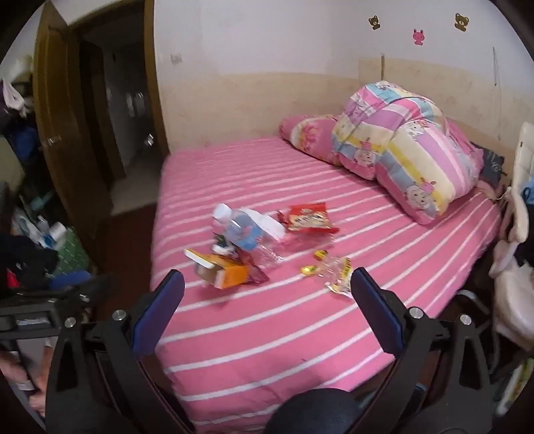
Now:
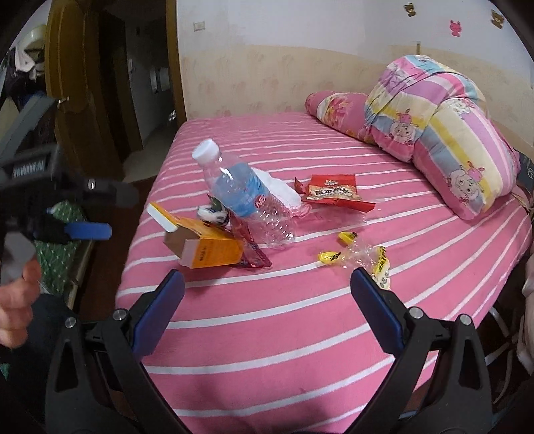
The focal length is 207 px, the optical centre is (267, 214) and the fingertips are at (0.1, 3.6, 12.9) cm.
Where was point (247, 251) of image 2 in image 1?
[252, 272]
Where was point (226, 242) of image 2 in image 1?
[239, 268]
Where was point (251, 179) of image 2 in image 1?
[252, 226]
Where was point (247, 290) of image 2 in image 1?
[255, 299]
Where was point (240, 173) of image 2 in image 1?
[244, 222]
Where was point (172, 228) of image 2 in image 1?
[210, 266]
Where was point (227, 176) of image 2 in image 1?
[235, 225]
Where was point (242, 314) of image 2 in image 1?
[254, 315]
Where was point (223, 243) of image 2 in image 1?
[238, 270]
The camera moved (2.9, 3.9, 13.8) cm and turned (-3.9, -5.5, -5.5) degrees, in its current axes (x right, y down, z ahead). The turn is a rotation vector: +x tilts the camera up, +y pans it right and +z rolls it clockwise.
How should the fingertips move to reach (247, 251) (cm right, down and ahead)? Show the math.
Same point in image 1: (252, 272)
Lens distortion: small
Without the rotation = (252, 272) rotated by (3.9, 5.5, 5.5) degrees = (267, 256)
Disparity in x = 267 - 247 = 20 px
Pixels from centre = 267 - 267 = 0 px
Depth = (focal length × move right - pixels from centre × move ahead) / disparity = (207 × 2.9 - 0 × 13.8) / 20 = (600.3 - 0) / 20 = 600.3 / 20 = 30.0 cm
Right of the camera = (x - centre x) × depth / focal length = (247 - 267) × 30.0 / 207 = -2.9 cm
Down from the camera = (y - centre y) × depth / focal length = (251 - 214) × 30.0 / 207 = 5.4 cm
From the fingertips = (right, down, depth) - fingertips = (-2.9, 5.4, 30.0) - (0.1, 3.6, 12.9) = (-3.0, 1.8, 17.1) cm
Between the fingers? no
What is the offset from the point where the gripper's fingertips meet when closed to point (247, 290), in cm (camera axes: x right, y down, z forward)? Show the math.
Same point in image 1: (255, 299)
Lens distortion: small
Without the rotation = (255, 299) rotated by (3.9, 5.5, 5.5) degrees = (268, 282)
Disparity in x = 268 - 247 = 21 px
Pixels from centre = 268 - 267 = 1 px
Depth = (focal length × move right - pixels from centre × move ahead) / disparity = (207 × 2.9 - 1 × 13.8) / 21 = (600.3 - 13.8) / 21 = 586.5 / 21 = 27.9 cm
Right of the camera ≈ -2.8 cm
Down from the camera ≈ 10.8 cm
From the fingertips = (right, down, depth) - fingertips = (-2.8, 10.8, 27.9) - (0.1, 3.6, 12.9) = (-2.9, 7.2, 15.0) cm
Between the fingers? no
